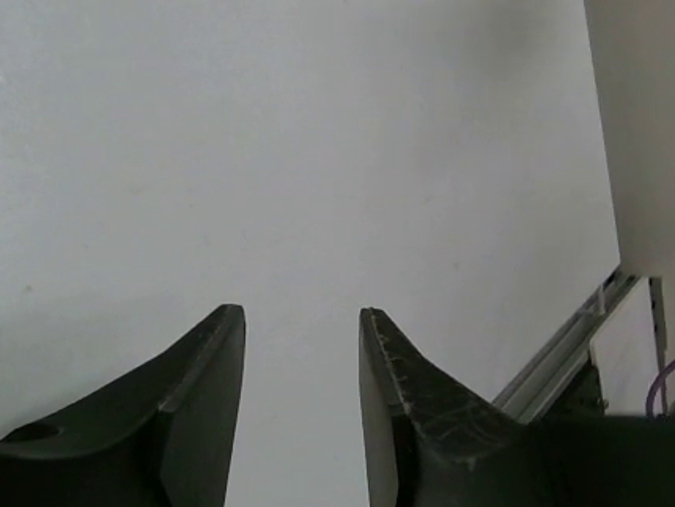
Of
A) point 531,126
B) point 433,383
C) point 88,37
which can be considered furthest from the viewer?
point 531,126

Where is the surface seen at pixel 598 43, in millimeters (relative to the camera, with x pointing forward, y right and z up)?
(643, 271, 218)

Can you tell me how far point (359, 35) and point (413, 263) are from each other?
0.134 meters

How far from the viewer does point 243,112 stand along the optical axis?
0.893 ft

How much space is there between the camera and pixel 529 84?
1.667 feet

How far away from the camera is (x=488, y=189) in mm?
446

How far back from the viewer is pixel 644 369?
2.319ft

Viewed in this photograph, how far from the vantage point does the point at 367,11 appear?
34.4cm

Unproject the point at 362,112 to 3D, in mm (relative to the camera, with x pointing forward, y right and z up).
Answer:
(338, 14, 77)

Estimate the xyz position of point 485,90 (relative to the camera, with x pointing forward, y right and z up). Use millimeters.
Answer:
(449, 107, 118)

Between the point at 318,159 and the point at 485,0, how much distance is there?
0.761 feet

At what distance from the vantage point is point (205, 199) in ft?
0.839

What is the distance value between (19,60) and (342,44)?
0.173 meters

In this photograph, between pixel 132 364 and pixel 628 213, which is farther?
pixel 628 213

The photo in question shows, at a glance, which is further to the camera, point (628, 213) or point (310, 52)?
point (628, 213)

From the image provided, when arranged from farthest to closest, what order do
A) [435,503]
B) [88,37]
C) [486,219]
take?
[486,219]
[88,37]
[435,503]

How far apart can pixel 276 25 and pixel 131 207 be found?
0.118 meters

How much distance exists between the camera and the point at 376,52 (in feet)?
1.146

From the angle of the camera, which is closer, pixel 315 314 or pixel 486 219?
pixel 315 314

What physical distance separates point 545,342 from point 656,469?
0.511 m

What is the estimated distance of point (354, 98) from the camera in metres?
0.333

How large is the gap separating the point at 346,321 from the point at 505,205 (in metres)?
0.203

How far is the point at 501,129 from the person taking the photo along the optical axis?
1.525ft
